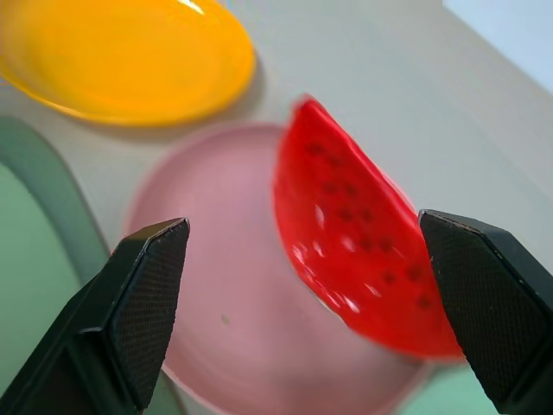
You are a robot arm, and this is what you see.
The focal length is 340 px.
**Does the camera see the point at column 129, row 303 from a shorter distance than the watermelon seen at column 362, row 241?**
Yes

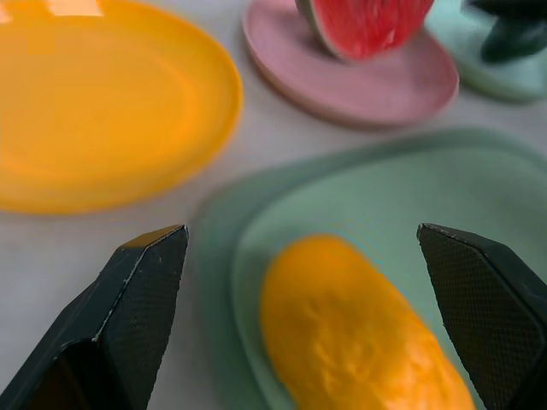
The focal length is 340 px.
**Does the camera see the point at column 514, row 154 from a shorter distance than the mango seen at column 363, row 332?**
No

